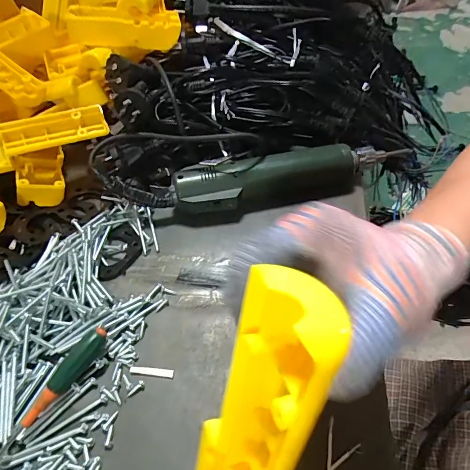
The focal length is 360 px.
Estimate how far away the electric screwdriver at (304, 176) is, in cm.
37.8
